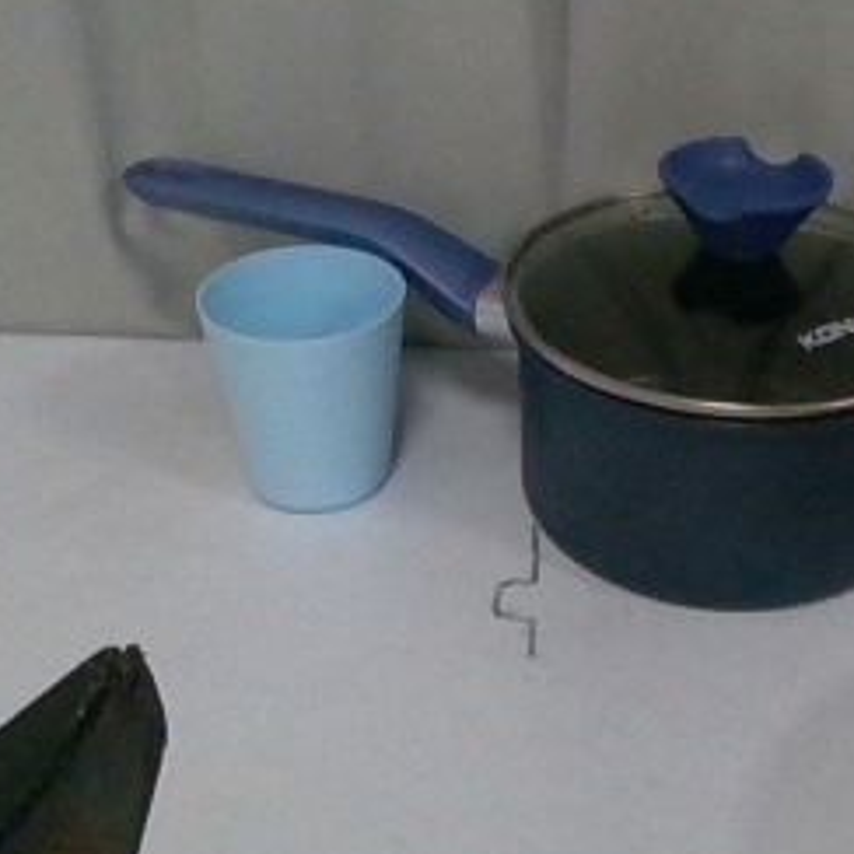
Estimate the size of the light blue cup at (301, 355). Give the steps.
Real size ≈ 10.2 cm
Endpoints: (301, 246), (301, 509)
Size in pixels = 509 - 246 = 263 px
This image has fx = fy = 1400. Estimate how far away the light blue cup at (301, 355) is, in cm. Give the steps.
Distance = focal length × real size / size in pixels = 1400 × 10.2 / 263 = 54.3 cm
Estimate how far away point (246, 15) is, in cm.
53.6
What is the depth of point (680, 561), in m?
0.485
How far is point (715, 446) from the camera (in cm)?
45.1
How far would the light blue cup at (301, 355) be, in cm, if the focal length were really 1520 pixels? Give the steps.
Distance = focal length × real size / size in pixels = 1520 × 10.2 / 263 = 59.0 cm
